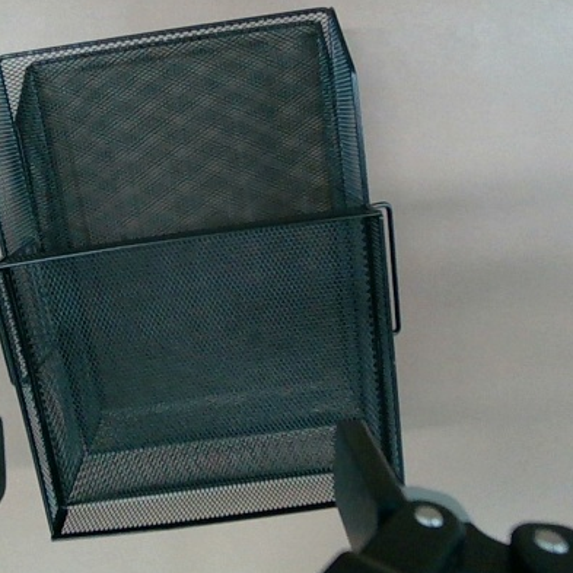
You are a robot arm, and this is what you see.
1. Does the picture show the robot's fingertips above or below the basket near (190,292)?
below
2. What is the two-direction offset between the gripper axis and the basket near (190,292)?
0.5 centimetres left and 3.5 centimetres down
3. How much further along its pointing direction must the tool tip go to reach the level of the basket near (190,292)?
33.8 centimetres
